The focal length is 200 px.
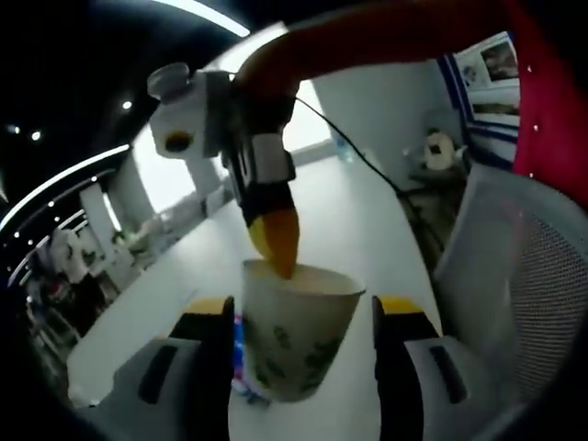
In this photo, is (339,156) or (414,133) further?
(414,133)

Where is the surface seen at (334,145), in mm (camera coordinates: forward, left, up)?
(2193, -390, 823)

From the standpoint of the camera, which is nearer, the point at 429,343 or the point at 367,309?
the point at 429,343

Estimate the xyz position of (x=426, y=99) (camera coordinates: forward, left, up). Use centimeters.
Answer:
(160.0, -142.6, 131.8)

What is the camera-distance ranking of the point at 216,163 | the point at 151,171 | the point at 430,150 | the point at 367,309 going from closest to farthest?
the point at 367,309 → the point at 430,150 → the point at 216,163 → the point at 151,171

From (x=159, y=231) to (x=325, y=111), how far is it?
8.683 feet

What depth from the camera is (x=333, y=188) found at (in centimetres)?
88.3

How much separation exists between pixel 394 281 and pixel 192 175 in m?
3.355

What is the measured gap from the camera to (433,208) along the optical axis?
67.15 inches

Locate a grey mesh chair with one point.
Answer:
(519, 276)

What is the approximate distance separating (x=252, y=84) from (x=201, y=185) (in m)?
3.256

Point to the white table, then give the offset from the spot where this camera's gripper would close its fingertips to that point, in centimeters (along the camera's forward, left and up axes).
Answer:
(340, 211), offset (50.3, -12.7, 6.1)

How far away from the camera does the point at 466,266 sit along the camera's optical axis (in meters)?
0.182

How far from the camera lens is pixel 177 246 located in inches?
36.74

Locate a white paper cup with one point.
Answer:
(296, 342)

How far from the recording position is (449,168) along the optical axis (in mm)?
1277

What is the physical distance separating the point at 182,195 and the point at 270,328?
3902 millimetres

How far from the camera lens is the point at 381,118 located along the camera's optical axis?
74.09 inches

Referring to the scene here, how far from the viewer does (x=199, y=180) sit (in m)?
2.879

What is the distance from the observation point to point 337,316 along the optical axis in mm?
77
